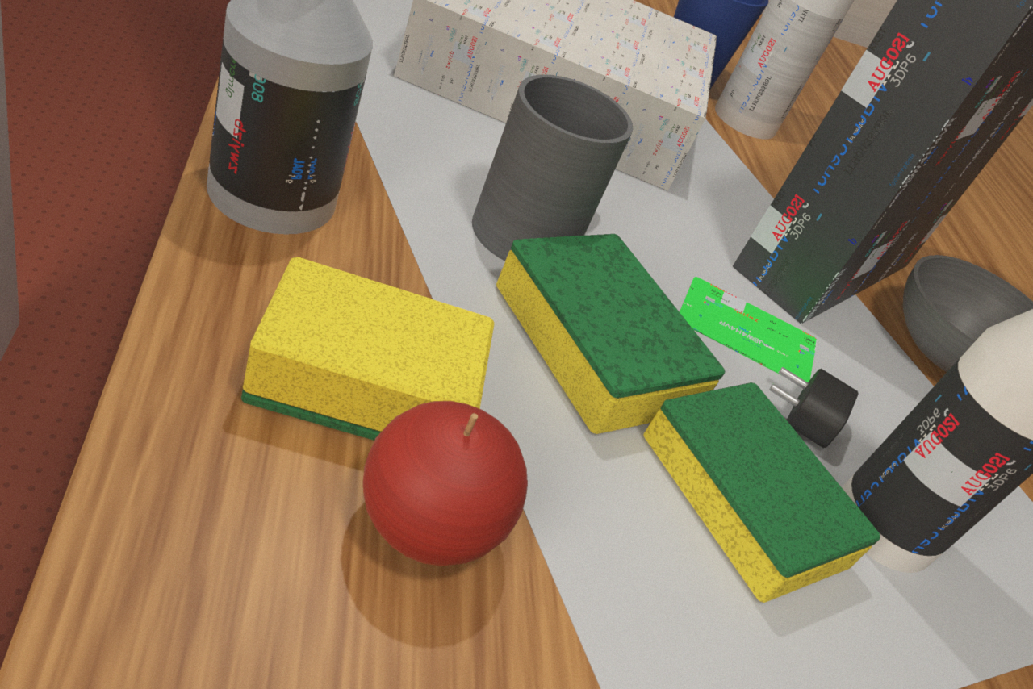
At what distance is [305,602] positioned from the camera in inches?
12.92

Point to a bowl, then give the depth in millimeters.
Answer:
(959, 302), 624 millimeters

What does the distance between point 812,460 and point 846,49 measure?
0.736 metres

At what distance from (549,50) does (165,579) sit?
420mm

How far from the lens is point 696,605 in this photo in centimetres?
38.4

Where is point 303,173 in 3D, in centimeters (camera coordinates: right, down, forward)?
(-10.7, -8.6, 44.9)

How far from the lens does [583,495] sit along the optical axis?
1.338ft

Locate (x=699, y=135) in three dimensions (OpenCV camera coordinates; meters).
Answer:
(0.147, -0.168, 0.723)

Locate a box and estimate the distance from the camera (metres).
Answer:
(577, 46), 0.616 metres

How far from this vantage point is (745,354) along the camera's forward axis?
52.6 centimetres

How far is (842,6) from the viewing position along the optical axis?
2.247 feet

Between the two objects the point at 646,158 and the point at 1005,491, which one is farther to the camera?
the point at 646,158

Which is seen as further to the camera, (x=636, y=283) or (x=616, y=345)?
(x=636, y=283)

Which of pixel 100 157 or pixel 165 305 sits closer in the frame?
pixel 165 305

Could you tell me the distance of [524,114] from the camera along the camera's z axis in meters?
0.470

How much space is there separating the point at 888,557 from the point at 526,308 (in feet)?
0.709

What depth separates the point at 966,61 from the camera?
0.459 meters

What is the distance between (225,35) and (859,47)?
83.8cm

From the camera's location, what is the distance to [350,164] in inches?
21.18
